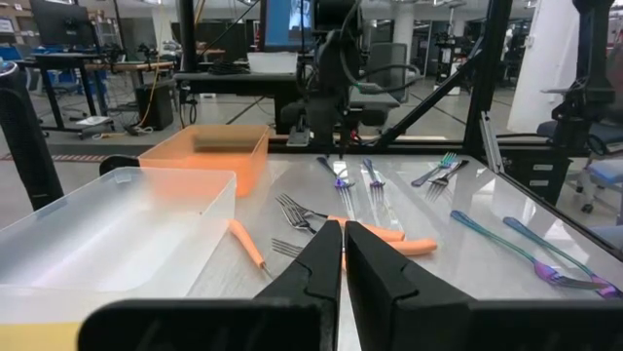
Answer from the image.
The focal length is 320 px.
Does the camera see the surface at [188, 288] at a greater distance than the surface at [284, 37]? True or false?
false
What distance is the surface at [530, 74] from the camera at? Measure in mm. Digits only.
3306
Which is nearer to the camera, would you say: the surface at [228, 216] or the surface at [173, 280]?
surface at [173, 280]
